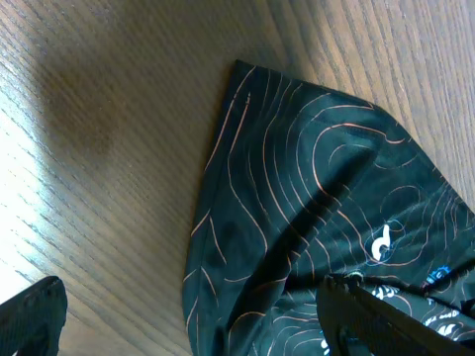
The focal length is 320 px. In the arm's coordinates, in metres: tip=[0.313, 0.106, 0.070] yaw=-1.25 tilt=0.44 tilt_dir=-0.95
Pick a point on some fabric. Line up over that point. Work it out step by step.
Fabric: at (330, 199)
Where the gripper would land: (124, 195)
Error right in the image ≈ 0.140 m
Error up in the image ≈ -0.021 m
Image right, in the arm's axes = (cos(yaw), sin(yaw)) = (cos(-1.25), sin(-1.25)) = (0.315, -0.949)
Image up, in the arm's axes = (-sin(yaw), cos(yaw)) = (0.949, 0.315)
Move = error right × image right + error up × image up = 0.140 × (0.315, -0.949) + (-0.021) × (0.949, 0.315) = (0.024, -0.139) m
New position = tip + move = (0.313, 0.106) + (0.024, -0.139) = (0.337, -0.033) m
Distance to move = √(0.024² + (-0.139)²) = 0.141 m
Lined up to begin with (within 0.02 m)? 0.141 ≥ 0.02, so no
